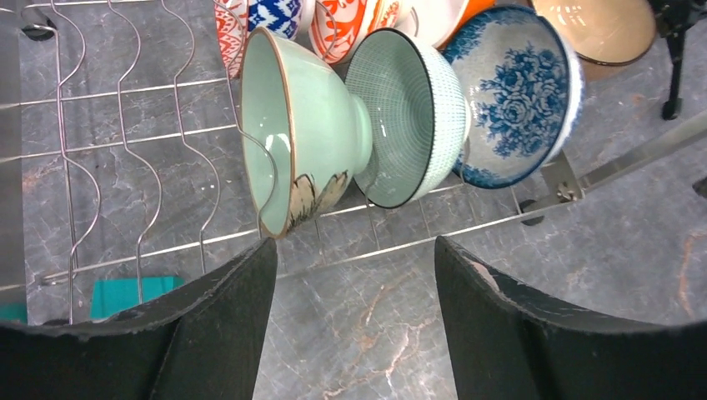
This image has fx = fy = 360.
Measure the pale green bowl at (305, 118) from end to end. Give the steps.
Real size ≈ 8.9 cm
Opposite edges: (297, 44), (315, 216)
Apparent size = √((315 - 297)² + (216 - 44)²) = 173 px
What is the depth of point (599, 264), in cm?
32.2
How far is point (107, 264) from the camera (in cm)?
26.4
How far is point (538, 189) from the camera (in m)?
0.336
